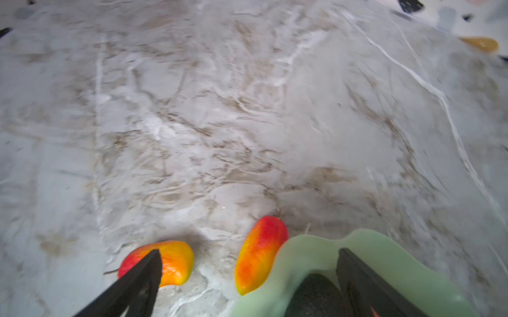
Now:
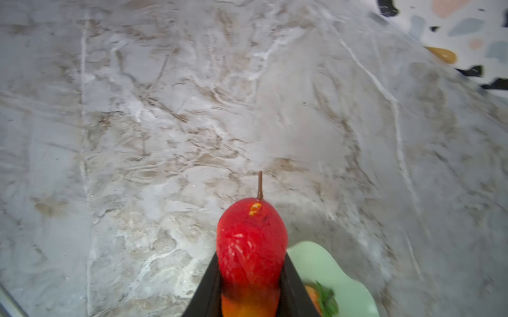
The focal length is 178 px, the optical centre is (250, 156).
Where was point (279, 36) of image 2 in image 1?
[301, 41]
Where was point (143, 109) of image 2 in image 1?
[162, 126]
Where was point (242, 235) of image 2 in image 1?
moved
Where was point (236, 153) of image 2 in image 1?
[270, 165]
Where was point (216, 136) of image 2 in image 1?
[245, 149]
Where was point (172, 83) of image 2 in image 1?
[193, 96]
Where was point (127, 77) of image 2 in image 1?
[144, 94]
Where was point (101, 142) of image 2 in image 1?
[117, 165]
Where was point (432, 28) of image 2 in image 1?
[465, 18]
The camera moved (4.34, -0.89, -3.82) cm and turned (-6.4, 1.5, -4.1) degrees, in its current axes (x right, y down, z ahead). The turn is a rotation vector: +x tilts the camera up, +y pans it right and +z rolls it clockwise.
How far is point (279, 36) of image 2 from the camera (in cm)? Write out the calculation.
In image 1: (301, 41)
Lens distortion: small, but non-square pixels can throw off triangulation
Estimated depth ≈ 32.8 cm
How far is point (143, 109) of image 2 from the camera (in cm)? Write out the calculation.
In image 1: (162, 126)
Lens distortion: small
With the camera's turn undone = (162, 126) rotated by (6.4, -1.5, 4.1) degrees = (157, 98)
Disparity in x = 157 − 143 = 14 px
Pixels from centre = 157 − 250 = -93 px
Depth = (focal length × move right − pixels from centre × move ahead) / disparity = (178 × 4.34 − (-93) × (-3.82)) / 14 = (772.52 − 355.26) / 14 = 417.26 / 14 = 29.8 cm
